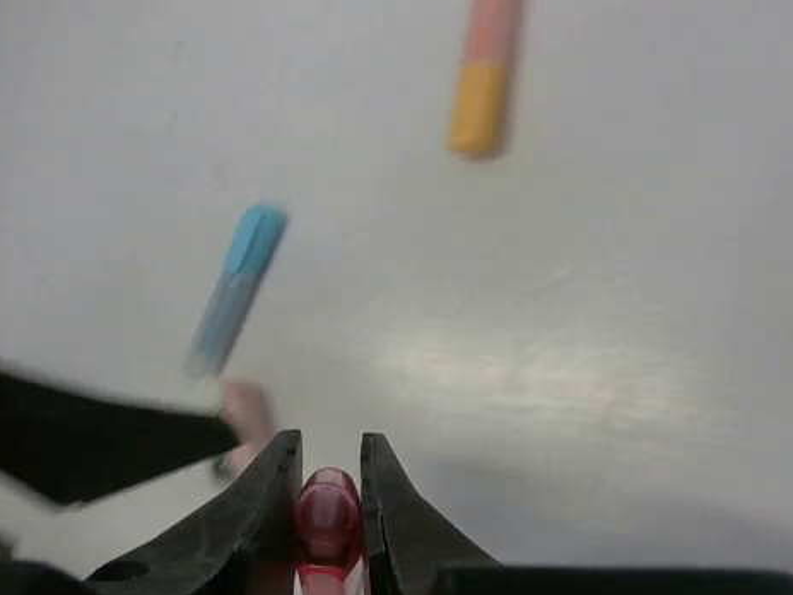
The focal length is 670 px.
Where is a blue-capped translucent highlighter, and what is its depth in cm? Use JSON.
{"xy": [260, 228], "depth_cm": 40.3}
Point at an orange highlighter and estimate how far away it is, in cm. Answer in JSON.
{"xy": [496, 9], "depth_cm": 33.8}
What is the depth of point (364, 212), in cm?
37.9
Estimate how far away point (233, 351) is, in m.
0.420
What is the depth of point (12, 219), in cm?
57.8
